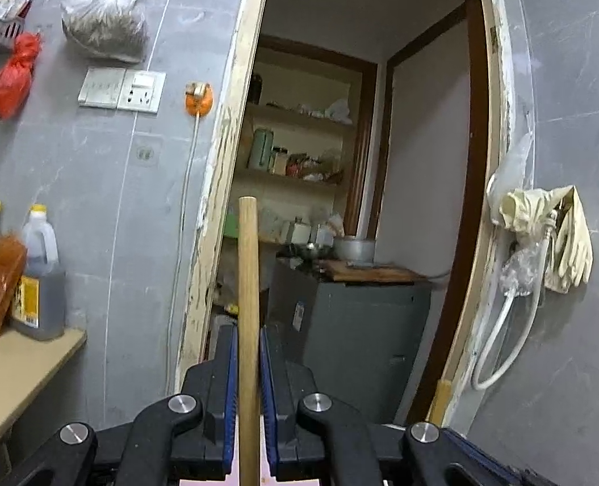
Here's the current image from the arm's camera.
Query: What distance separates pixel x=436, y=255 from pixel x=350, y=245?
Options: 52.9 centimeters | 35.9 centimeters | 24.3 centimeters
Result: 35.9 centimeters
Query: what depth is pixel x=436, y=255 at
Options: 79.9 centimeters | 131.2 centimeters
Result: 131.2 centimeters
Query: which of pixel x=385, y=163 and pixel x=58, y=316 does the camera see from farther away
Options: pixel x=385, y=163 | pixel x=58, y=316
Result: pixel x=385, y=163
Query: Guess how far pixel x=350, y=245 is from the lens.
Options: 144.1 centimeters | 620.3 centimeters | 69.5 centimeters | 299.0 centimeters
Result: 144.1 centimeters
